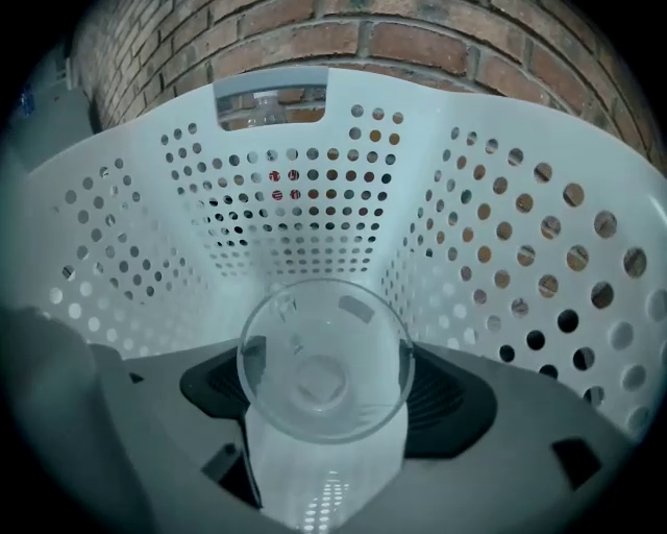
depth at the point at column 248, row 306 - 17.9 centimeters
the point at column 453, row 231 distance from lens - 8.4 centimeters
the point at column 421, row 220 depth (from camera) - 11.5 centimeters
